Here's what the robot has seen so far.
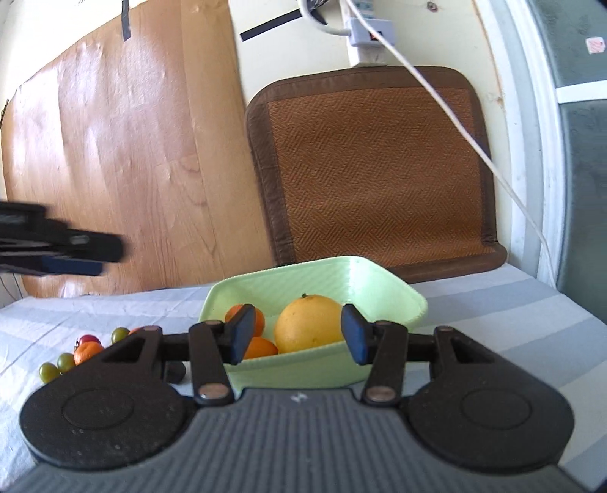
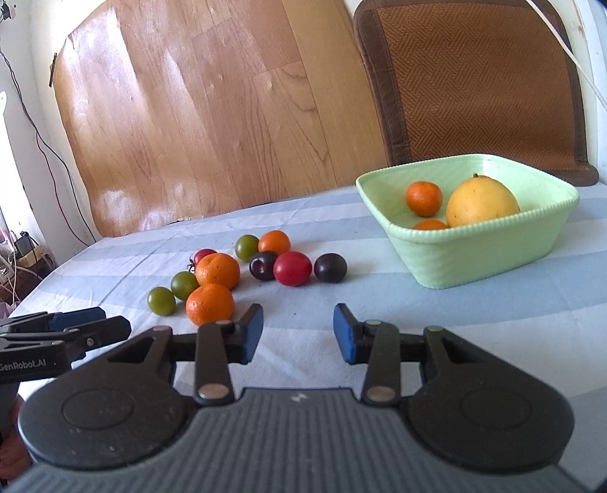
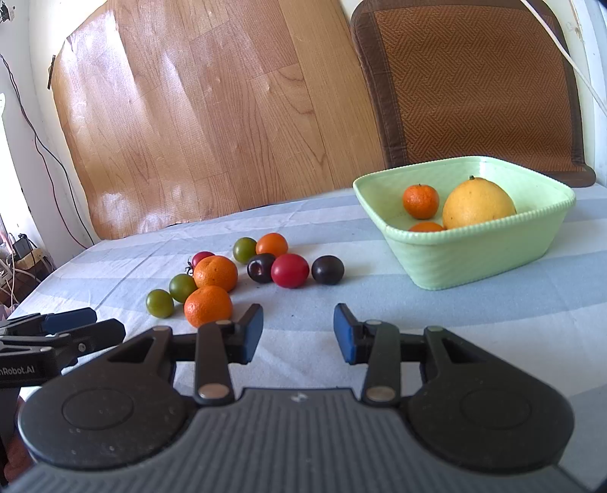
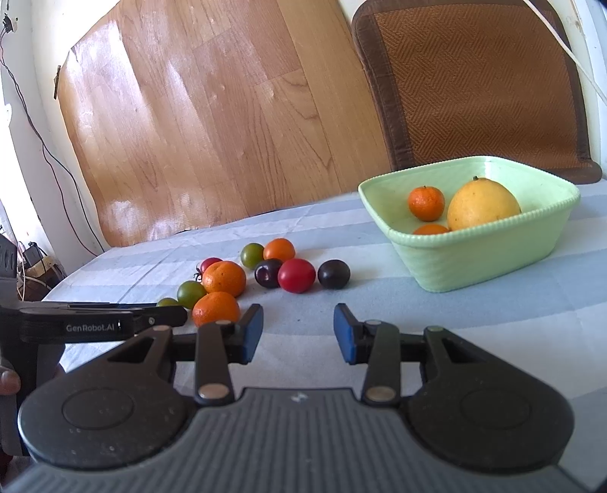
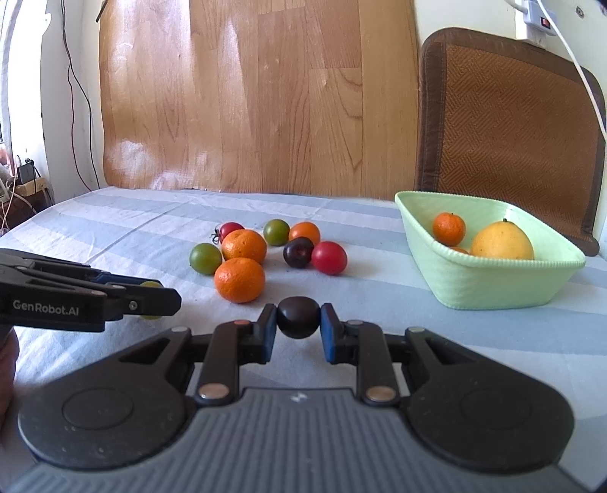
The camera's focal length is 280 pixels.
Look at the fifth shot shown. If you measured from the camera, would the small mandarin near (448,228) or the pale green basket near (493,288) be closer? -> Between the small mandarin near (448,228) and the pale green basket near (493,288), the one more in the foreground is the pale green basket.
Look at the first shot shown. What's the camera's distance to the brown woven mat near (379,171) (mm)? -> The brown woven mat near (379,171) lies at roughly 396 mm from the camera.
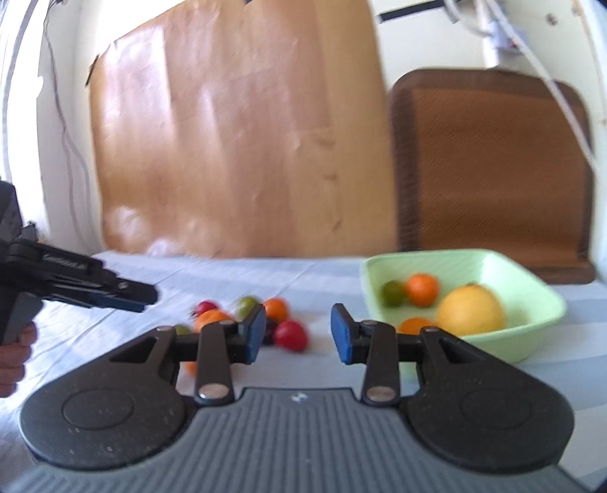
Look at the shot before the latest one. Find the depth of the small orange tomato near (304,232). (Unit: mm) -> From the lens, the small orange tomato near (304,232) is about 280 mm away.
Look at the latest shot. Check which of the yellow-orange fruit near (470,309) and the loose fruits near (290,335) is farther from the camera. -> Comparing how far the yellow-orange fruit near (470,309) and the loose fruits near (290,335) are from the camera, the farther is the loose fruits.
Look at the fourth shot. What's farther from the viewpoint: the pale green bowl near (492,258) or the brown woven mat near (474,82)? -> Out of the pale green bowl near (492,258) and the brown woven mat near (474,82), the one further from the camera is the brown woven mat.
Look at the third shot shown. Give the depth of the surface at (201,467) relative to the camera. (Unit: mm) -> The depth of the surface at (201,467) is 35 mm.
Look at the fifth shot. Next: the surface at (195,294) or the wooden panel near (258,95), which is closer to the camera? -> Measured from the camera, the closer of the surface at (195,294) and the wooden panel near (258,95) is the surface at (195,294).
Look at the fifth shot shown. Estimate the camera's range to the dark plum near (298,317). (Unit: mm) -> Looking through the camera, the dark plum near (298,317) is about 135 mm away.
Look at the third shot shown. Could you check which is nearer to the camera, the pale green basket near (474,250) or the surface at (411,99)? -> In the comparison between the pale green basket near (474,250) and the surface at (411,99), the closer to the camera is the pale green basket near (474,250).
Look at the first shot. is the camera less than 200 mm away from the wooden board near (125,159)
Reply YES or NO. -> NO.
